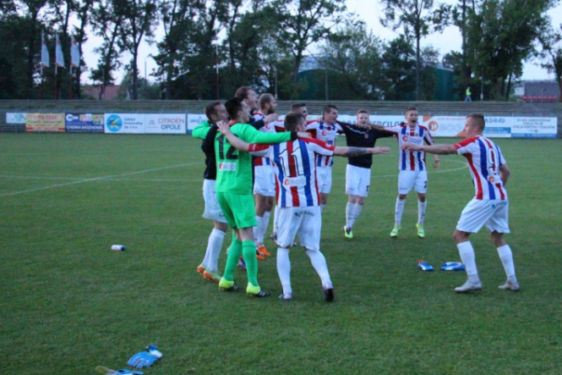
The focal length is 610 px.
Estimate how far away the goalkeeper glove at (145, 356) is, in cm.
489.8
